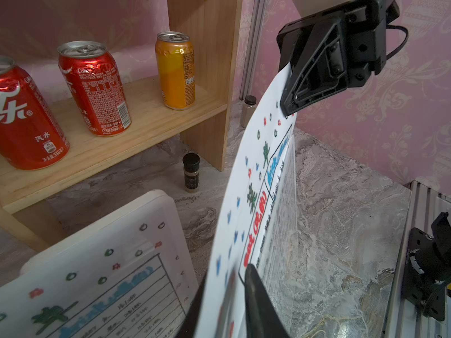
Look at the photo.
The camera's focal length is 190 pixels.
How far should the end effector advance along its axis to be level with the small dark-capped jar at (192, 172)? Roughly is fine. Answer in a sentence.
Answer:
Counting only the direction the gripper points, the small dark-capped jar at (192, 172) is ahead of the jaw tips by 13 in.
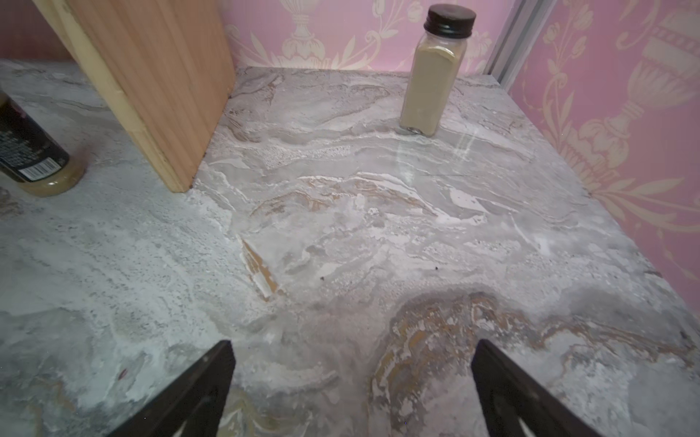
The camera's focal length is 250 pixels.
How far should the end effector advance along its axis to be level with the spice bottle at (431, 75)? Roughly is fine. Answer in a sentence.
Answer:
Counting only the direction the gripper points, the spice bottle at (431, 75) is ahead of the jaw tips by 8 in.
